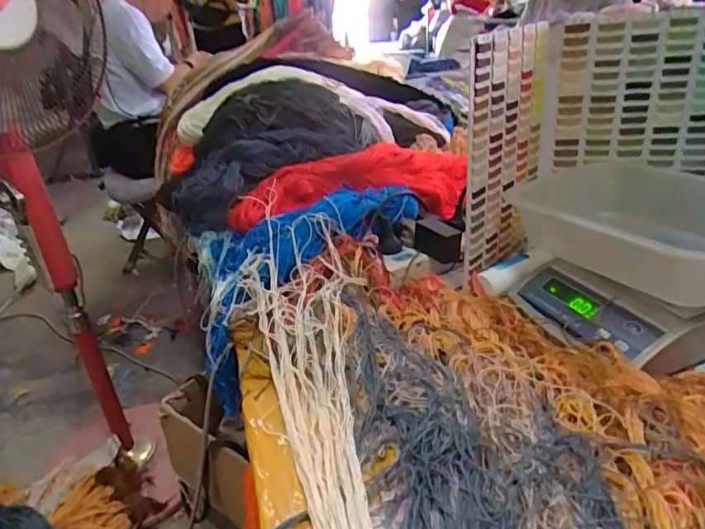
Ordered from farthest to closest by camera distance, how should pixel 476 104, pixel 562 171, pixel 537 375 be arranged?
pixel 562 171 → pixel 476 104 → pixel 537 375

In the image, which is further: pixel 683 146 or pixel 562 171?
pixel 562 171

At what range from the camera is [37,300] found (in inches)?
78.22

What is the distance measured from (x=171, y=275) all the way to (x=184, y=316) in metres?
0.292

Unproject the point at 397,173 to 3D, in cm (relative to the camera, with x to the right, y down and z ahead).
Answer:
(7.2, -14.7, 87.2)

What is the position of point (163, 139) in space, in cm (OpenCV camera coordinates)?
(-40.2, -26.6, 114.2)

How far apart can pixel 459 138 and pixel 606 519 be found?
0.837 m

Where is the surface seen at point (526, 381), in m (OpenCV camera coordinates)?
(0.159, 0.107, 0.493)

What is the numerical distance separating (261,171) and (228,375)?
337mm

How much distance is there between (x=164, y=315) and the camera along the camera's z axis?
185.0cm

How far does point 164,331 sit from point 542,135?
138.7 centimetres

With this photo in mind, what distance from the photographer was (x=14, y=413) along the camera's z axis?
145.0 cm

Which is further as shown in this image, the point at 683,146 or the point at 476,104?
the point at 683,146

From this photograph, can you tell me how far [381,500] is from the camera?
437 mm

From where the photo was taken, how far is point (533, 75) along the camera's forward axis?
2.254ft

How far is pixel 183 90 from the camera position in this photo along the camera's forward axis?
108.5cm

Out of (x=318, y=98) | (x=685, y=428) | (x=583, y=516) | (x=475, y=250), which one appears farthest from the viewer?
(x=318, y=98)

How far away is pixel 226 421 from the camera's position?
0.870m

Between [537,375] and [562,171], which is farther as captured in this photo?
[562,171]

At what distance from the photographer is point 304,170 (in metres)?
0.857

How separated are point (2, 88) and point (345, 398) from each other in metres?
0.692

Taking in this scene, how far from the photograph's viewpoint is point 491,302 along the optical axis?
66.1 cm

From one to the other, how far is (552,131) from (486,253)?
0.199m
